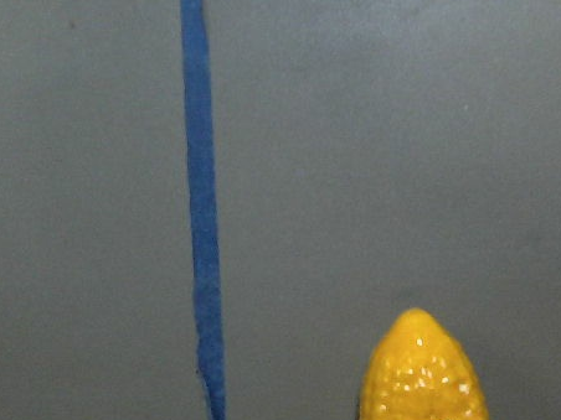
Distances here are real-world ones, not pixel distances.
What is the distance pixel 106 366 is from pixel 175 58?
115mm

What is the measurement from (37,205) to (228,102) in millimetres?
80

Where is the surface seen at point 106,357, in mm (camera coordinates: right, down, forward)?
(-63, 54, 209)

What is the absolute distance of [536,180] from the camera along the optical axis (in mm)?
198

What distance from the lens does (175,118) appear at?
0.213 metres

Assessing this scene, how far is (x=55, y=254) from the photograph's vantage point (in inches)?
8.43

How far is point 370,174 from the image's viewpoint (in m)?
0.204

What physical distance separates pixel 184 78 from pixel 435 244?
0.109 meters

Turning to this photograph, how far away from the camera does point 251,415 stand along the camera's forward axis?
0.663 ft

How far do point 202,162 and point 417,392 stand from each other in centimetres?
10.9

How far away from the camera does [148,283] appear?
0.210 metres

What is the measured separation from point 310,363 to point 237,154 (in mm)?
80

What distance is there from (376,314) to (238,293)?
0.163ft

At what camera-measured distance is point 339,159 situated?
20.6cm

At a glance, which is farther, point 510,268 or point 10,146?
point 10,146

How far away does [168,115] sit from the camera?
0.700 feet

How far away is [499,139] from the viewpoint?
0.200 meters

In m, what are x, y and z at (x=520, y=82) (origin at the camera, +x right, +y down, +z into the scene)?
(0.085, -0.045, 0.201)

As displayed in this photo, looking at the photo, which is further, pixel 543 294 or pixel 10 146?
pixel 10 146

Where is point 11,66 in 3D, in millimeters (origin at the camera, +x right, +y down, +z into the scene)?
(-99, -53, 221)
